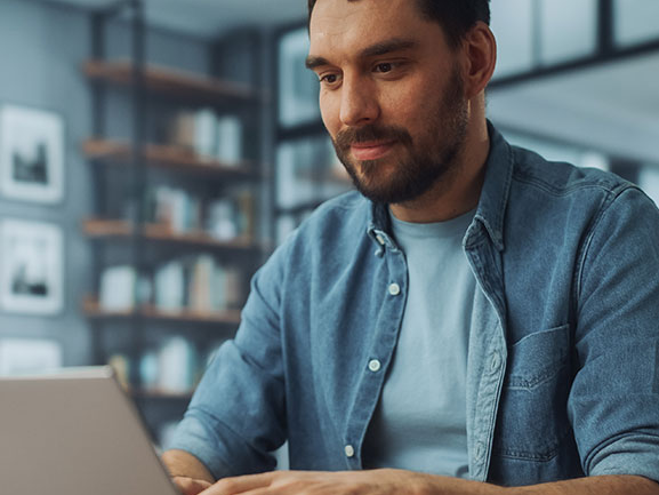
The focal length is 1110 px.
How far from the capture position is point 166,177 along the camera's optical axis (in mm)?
6060

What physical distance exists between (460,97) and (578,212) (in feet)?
0.70

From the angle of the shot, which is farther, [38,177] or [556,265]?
[38,177]

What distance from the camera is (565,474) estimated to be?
1274mm

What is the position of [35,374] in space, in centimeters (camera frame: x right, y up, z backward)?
(-19, -8, -71)

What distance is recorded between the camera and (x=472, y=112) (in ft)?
4.67

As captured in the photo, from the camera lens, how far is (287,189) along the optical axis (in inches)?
234

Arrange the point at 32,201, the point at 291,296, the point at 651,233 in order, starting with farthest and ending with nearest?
1. the point at 32,201
2. the point at 291,296
3. the point at 651,233

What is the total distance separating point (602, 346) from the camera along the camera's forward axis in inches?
46.1

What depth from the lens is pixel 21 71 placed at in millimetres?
5499

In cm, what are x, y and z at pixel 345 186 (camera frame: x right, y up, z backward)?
(8, 31, -576)

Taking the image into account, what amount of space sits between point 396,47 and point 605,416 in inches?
18.8

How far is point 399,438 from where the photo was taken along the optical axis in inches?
55.1

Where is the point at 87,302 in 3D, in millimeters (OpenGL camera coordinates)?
(-1223, -277, -5516)

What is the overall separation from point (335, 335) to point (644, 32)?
10.9ft

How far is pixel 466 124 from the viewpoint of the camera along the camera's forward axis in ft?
4.59

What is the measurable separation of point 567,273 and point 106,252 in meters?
4.72

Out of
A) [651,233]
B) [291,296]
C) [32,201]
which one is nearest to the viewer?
[651,233]

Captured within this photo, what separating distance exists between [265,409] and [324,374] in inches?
3.8

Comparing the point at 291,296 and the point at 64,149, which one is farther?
the point at 64,149

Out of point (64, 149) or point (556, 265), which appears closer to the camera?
point (556, 265)

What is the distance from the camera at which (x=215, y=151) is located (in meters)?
6.01

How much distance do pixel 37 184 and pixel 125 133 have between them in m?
0.64
